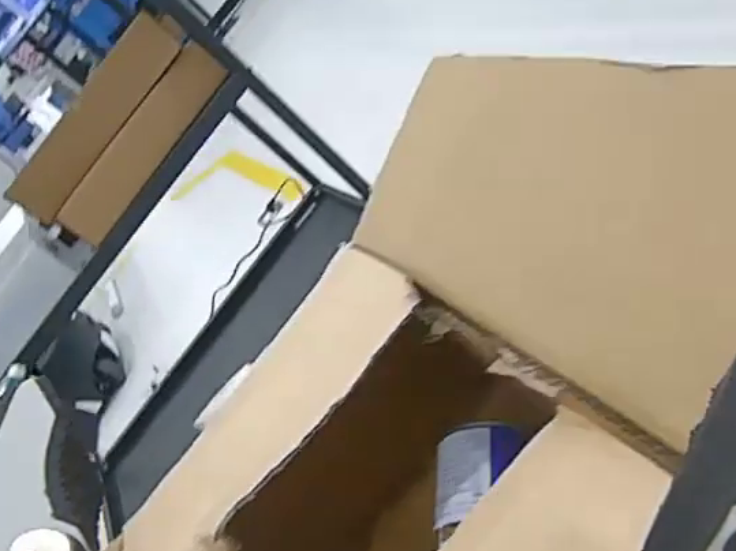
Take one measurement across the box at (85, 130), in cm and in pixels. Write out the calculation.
Real size: about 31.4 cm
Edge pixels: (27, 210), (166, 20)
Apparent size = sqrt((166 - 27)^2 + (210 - 20)^2) = 235 px
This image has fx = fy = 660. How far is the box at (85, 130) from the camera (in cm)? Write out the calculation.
Depth = focal length * real size / apparent size = 660 * 31.4 / 235 = 88.2 cm
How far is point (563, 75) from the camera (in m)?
0.289
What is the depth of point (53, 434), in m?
0.100
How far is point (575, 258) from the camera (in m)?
0.252
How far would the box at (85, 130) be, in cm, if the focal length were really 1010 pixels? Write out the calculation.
Depth = focal length * real size / apparent size = 1010 * 31.4 / 235 = 135.0 cm
